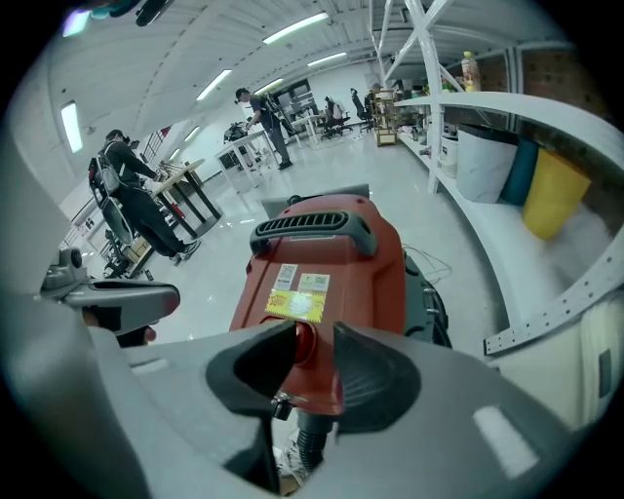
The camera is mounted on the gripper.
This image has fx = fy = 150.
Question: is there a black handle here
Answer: Yes.

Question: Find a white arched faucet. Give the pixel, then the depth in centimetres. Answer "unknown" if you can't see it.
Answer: unknown

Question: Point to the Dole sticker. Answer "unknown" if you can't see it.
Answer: unknown

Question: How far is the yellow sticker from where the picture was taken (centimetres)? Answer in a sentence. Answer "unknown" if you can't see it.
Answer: In camera coordinates, the yellow sticker has a depth of 13 centimetres.

